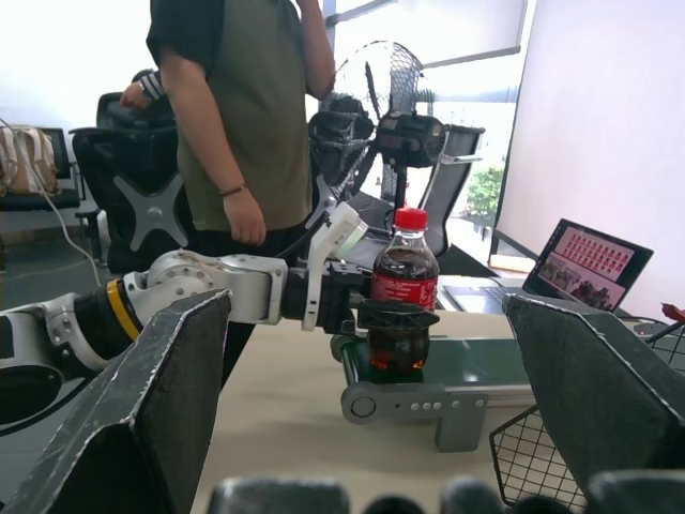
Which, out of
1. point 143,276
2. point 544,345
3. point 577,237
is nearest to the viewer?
point 544,345

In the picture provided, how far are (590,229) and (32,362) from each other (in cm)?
113.4

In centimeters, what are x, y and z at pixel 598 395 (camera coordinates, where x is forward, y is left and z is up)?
(7.0, -4.4, -2.3)

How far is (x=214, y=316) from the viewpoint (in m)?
0.09

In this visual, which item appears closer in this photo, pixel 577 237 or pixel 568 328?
pixel 568 328

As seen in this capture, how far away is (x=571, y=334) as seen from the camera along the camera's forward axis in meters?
0.08

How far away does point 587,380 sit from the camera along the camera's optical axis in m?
0.07

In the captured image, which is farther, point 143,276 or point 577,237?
point 577,237

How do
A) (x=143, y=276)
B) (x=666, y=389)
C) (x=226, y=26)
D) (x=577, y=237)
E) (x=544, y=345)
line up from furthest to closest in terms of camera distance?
(x=577, y=237)
(x=226, y=26)
(x=143, y=276)
(x=544, y=345)
(x=666, y=389)

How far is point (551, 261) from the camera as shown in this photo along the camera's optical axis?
3.714 feet

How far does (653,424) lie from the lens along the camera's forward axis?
60 mm

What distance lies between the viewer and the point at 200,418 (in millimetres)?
80

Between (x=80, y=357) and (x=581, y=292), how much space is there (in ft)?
3.37

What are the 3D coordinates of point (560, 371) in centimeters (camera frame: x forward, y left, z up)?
(8.1, -4.3, -2.2)

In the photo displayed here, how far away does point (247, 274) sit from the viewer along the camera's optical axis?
0.35 metres

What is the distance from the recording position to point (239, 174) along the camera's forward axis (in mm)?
893

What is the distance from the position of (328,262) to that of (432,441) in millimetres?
199

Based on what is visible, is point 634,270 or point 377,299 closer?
point 377,299

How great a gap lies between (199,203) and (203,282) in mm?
675

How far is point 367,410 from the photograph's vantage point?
1.206 ft

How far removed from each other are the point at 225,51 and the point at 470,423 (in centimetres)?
84.5

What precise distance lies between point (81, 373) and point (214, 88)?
73.7 cm

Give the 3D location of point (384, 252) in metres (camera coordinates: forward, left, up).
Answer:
(0.389, -0.043, 0.005)
